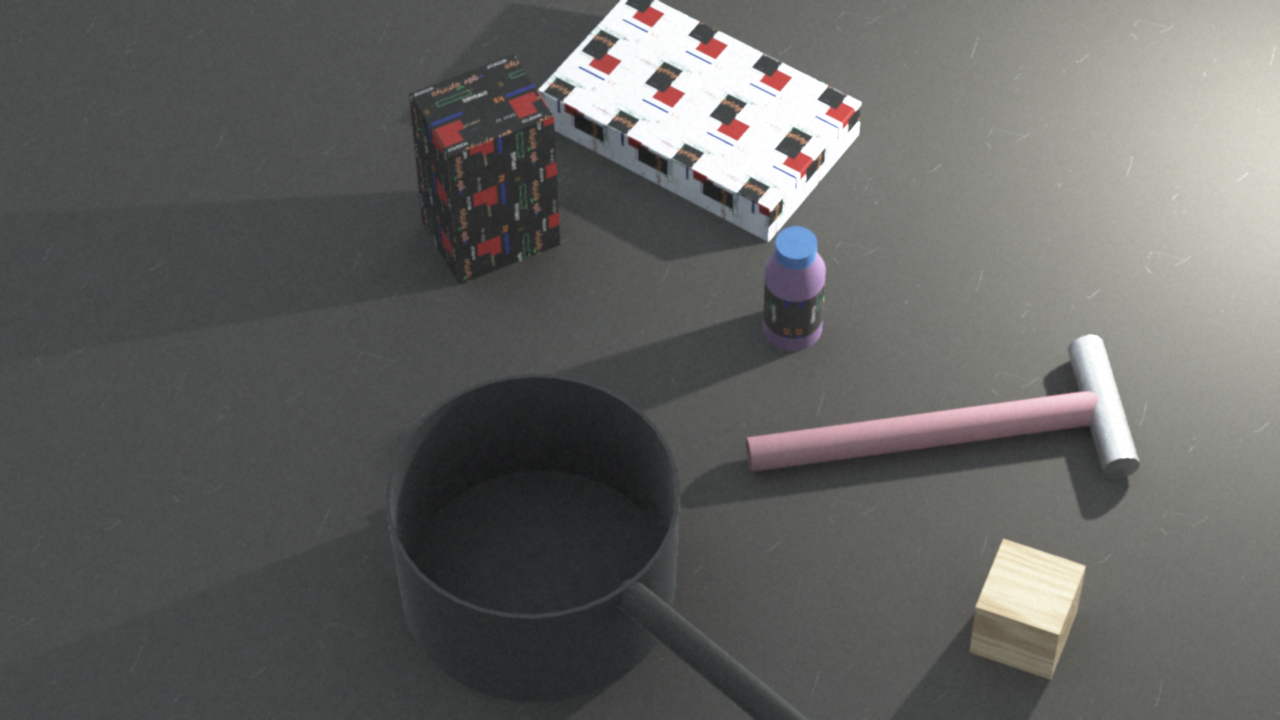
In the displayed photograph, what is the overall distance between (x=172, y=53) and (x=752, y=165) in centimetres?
48.6

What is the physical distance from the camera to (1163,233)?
8.122ft

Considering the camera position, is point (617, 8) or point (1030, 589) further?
point (617, 8)

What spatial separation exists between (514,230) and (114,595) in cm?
40.7

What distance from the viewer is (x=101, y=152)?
8.315 ft

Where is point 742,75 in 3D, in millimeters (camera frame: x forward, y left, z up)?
(2522, -80, 221)

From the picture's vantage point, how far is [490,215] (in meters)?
2.406

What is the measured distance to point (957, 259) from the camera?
2463mm

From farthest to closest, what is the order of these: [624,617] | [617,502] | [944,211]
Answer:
[944,211]
[617,502]
[624,617]

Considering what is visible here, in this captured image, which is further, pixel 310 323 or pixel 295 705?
pixel 310 323

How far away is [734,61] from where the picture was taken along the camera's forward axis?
253.1 cm

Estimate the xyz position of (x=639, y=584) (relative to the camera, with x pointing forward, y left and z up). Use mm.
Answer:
(2160, 0, -149)

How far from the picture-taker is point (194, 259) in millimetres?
2470

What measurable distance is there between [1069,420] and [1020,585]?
0.588ft

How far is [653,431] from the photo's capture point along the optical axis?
223.3 centimetres

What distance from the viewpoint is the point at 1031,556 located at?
2233 millimetres

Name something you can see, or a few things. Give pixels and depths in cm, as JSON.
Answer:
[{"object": "cube", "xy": [1026, 609], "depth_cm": 220.8}, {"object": "hammer", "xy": [973, 424], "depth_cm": 234.4}]

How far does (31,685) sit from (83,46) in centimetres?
59.2
